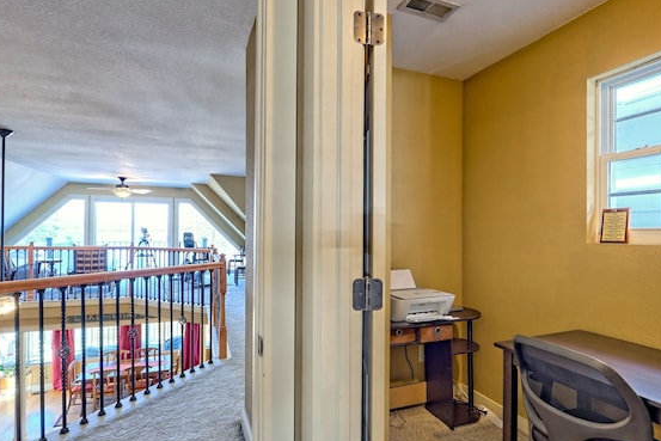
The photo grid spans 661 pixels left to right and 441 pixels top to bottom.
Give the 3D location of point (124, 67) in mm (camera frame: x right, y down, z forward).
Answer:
(-1502, -1113, 2533)

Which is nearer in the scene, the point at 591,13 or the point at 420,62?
the point at 591,13

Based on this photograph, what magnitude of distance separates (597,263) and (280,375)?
5.85ft

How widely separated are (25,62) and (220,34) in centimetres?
152

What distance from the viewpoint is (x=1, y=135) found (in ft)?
13.5

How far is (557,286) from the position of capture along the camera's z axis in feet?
6.55

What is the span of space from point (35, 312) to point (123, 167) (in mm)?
2860

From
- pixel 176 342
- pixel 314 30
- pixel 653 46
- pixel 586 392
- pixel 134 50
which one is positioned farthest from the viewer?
pixel 176 342

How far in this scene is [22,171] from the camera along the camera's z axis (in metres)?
6.45

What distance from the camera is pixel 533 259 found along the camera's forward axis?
7.03 feet

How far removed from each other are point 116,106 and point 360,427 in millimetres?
3676

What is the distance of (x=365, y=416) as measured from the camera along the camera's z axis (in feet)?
3.04

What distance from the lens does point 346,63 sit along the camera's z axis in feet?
3.06

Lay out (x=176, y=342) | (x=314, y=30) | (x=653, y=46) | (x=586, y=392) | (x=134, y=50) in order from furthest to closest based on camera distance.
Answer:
(x=176, y=342) → (x=134, y=50) → (x=653, y=46) → (x=586, y=392) → (x=314, y=30)

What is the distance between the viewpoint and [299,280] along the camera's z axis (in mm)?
1032

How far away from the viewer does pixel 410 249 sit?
2.49 m

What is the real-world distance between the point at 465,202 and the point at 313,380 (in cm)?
215

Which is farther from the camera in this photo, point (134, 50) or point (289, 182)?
point (134, 50)

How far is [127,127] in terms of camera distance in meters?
4.05

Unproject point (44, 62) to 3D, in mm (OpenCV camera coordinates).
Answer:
(-2010, -1106, 2440)

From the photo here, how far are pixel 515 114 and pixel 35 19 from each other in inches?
114

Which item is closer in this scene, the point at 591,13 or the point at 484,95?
the point at 591,13

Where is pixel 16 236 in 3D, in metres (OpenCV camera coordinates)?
(-7.55, 0.38, 8.18)
